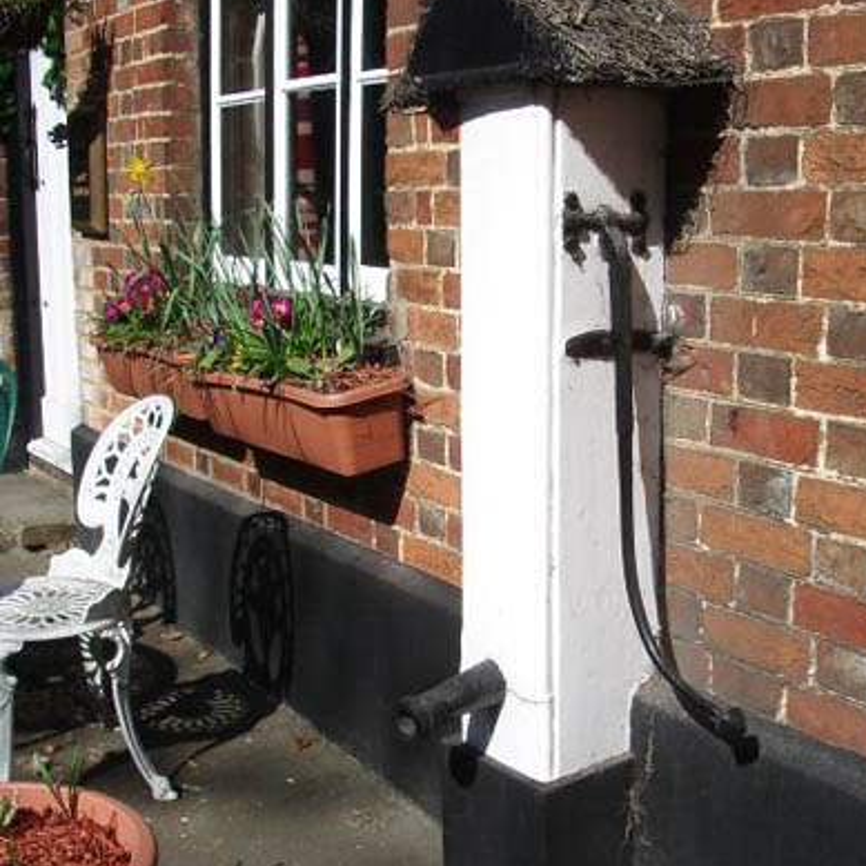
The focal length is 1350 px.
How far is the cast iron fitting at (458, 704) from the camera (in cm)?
223.3
